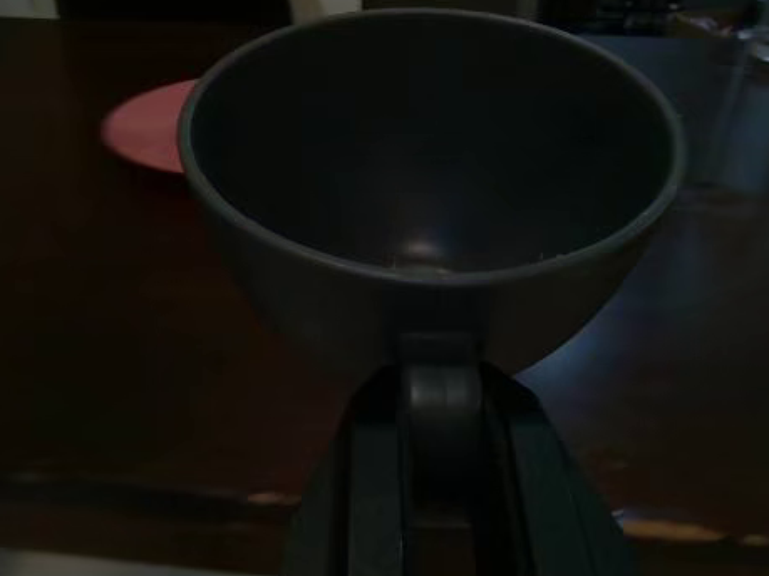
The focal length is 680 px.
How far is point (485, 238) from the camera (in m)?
0.17
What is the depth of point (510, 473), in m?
0.08
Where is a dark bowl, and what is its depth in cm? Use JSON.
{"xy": [406, 171], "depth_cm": 17.2}
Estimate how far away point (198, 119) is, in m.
0.12
